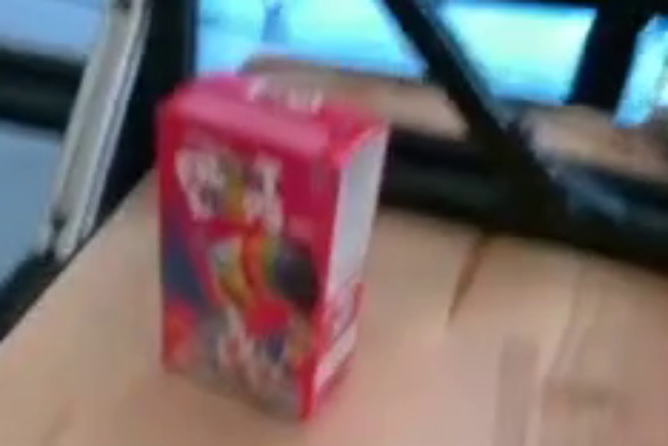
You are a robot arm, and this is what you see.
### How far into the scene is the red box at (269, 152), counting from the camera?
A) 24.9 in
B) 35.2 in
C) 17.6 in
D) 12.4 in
D

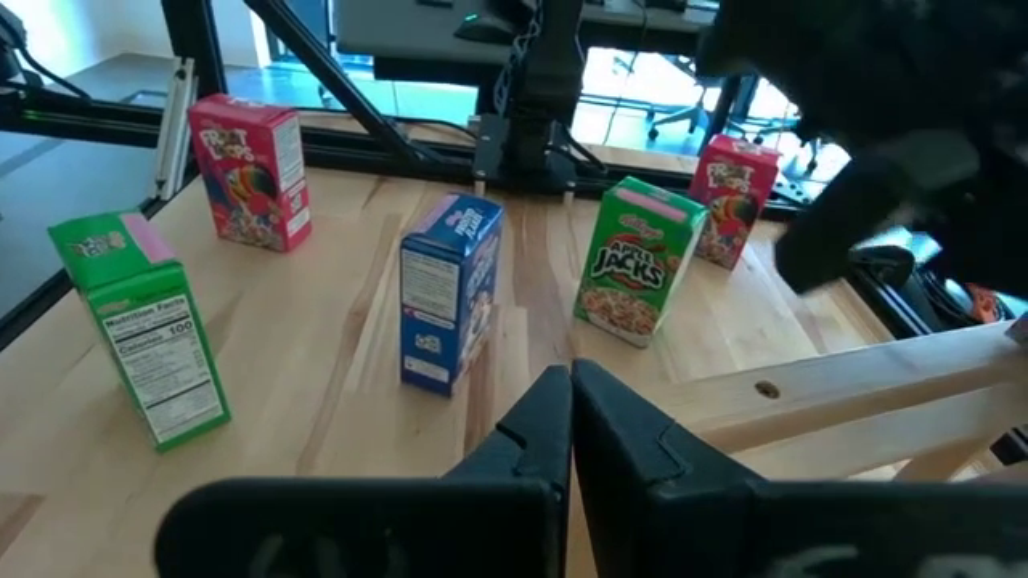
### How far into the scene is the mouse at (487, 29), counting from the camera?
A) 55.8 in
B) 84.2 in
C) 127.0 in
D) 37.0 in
D

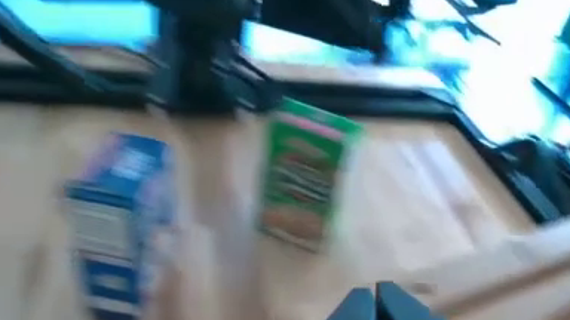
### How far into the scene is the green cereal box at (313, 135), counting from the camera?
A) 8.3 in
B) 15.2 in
B

